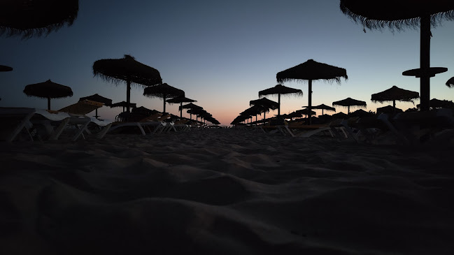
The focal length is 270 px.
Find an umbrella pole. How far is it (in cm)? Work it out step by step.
Location: (424, 63)
Endpoints: (424, 110), (425, 15)
Apparent size = √((425 - 424)² + (110 - 15)²) = 95 px
Physical size ≈ 150.8 cm
Distance from the camera = focal length × physical size / apparent size = 270 × 150.8 / 95 = 428.6 cm
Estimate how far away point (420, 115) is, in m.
3.306
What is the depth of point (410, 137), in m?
3.674
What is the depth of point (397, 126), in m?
3.744
